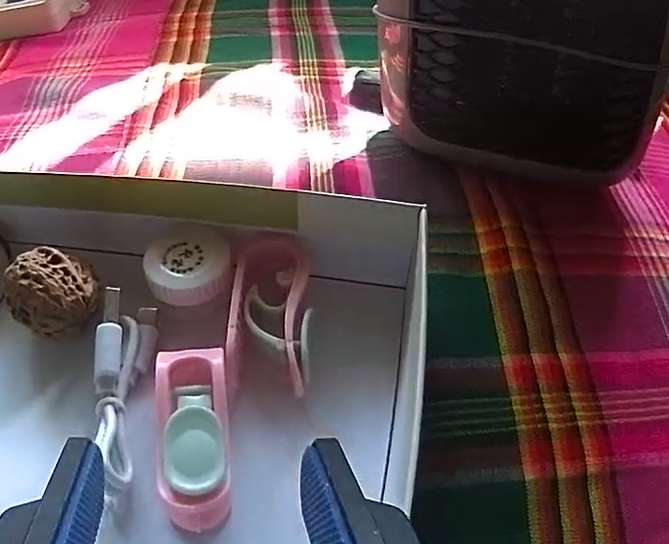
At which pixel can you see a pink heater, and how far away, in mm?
(530, 11), 183 mm

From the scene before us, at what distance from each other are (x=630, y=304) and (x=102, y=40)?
32.2 centimetres

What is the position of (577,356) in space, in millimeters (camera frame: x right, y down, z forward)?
(81, 26, 182)

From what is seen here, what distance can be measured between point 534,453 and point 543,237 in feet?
0.29

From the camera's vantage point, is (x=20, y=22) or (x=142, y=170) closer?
(x=142, y=170)

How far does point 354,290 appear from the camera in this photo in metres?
0.19

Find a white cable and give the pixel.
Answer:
[117,402]

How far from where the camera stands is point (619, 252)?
8.49 inches

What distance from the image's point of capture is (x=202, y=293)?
16.9cm

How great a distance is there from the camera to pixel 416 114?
0.22 metres

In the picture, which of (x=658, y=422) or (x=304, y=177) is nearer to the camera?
(x=658, y=422)

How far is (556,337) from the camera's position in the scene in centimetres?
18.6

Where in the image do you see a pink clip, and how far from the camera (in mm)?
(197,445), 130 mm

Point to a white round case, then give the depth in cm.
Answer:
(189, 267), 17.1 cm

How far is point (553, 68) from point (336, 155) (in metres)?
0.10

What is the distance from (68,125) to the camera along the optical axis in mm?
259

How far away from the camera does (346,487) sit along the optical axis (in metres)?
0.10

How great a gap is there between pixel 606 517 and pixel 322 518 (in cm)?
9.5

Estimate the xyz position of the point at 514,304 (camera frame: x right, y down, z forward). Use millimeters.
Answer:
(61, 10, 194)

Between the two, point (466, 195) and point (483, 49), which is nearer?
point (483, 49)

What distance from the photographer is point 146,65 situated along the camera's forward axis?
1.000ft
